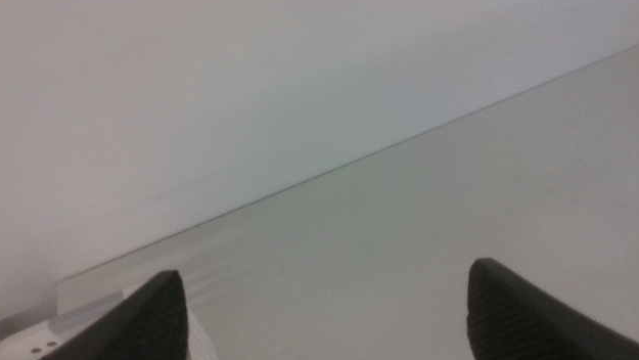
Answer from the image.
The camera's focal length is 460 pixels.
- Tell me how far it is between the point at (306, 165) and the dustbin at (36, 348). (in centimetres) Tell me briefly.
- Straight-line distance, the point at (306, 165) to the dustbin at (36, 348): 37.2 cm.
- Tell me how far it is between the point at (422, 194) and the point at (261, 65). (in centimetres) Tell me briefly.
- Straight-line distance, the point at (422, 194) to the point at (261, 65): 29.4 cm.
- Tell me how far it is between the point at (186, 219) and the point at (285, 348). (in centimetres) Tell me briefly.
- Straight-line distance, the point at (186, 219) to the point at (285, 348): 22.5 cm.
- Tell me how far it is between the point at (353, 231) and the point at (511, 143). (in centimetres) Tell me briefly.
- Straight-line distance, the point at (353, 231) to the point at (511, 143): 27.3 cm.
